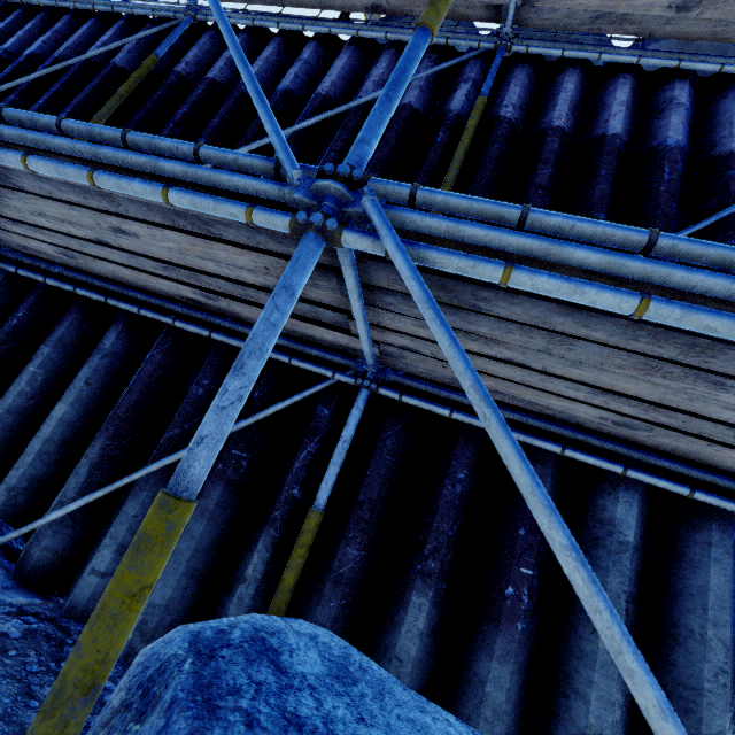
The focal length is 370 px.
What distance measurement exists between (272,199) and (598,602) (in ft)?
4.66

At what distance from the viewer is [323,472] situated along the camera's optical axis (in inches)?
101

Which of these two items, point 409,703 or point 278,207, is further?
point 278,207

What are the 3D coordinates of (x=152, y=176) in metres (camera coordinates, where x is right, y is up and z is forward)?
(-0.89, 0.79, 1.52)

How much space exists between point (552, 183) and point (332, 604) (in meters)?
3.77

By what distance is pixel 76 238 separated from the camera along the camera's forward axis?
8.28ft

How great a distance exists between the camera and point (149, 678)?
902mm

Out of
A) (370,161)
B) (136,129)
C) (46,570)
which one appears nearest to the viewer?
(46,570)

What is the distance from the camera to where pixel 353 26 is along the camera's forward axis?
14.1ft

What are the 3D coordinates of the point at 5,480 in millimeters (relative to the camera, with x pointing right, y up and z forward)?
(-2659, -830, 2697)

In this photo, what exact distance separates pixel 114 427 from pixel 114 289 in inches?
47.0

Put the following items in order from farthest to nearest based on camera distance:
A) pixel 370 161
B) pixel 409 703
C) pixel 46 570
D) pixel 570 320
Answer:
1. pixel 370 161
2. pixel 46 570
3. pixel 570 320
4. pixel 409 703

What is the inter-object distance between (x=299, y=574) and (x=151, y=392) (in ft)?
5.99

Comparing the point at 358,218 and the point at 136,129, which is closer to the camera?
the point at 358,218

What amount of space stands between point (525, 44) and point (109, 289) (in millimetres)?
4791

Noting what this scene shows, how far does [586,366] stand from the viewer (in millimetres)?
1628

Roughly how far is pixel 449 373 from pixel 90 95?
5713mm

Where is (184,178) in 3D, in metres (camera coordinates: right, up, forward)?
(-0.68, 0.70, 1.37)

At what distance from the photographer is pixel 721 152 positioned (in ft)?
10.6

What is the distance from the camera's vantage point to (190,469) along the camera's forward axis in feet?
2.97

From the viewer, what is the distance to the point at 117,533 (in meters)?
2.47

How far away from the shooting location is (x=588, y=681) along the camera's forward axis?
194 cm

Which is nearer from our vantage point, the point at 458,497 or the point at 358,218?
the point at 358,218
